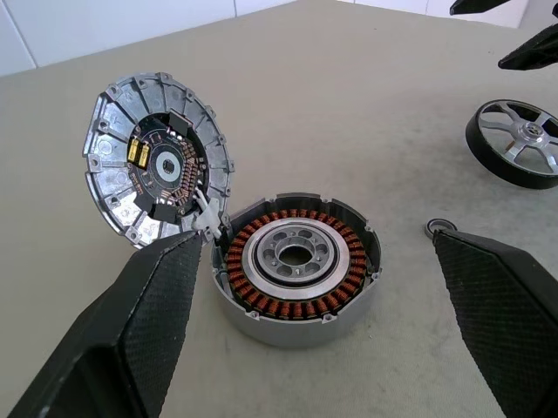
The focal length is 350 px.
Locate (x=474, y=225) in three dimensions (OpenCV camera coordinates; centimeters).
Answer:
(10.8, 0.8, 19.0)

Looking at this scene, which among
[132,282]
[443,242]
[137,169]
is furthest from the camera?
[137,169]

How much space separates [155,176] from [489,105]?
0.23 meters

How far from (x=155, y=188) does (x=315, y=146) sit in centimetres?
14.6

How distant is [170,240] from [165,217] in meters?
0.05

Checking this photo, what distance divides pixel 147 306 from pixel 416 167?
0.21m

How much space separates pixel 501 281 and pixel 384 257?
108 millimetres

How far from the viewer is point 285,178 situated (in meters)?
0.22

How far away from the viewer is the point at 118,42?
0.49 meters

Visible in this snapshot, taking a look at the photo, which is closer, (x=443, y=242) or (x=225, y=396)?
(x=443, y=242)

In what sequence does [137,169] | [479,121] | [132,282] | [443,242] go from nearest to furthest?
[132,282], [443,242], [137,169], [479,121]

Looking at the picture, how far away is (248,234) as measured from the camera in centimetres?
17.0

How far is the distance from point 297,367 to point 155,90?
121mm

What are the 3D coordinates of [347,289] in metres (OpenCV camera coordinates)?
(0.028, 0.032, 0.141)

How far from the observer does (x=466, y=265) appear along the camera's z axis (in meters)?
0.08

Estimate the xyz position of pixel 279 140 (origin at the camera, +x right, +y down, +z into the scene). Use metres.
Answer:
(0.001, -0.053, 0.258)

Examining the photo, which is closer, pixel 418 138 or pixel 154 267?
pixel 154 267

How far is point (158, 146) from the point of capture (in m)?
0.13

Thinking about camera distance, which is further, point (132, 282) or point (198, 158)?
point (198, 158)

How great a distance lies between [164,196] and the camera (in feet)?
0.44

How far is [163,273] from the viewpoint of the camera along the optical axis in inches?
2.85

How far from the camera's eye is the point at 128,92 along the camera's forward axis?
0.400 feet

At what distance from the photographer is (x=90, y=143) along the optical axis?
0.357ft
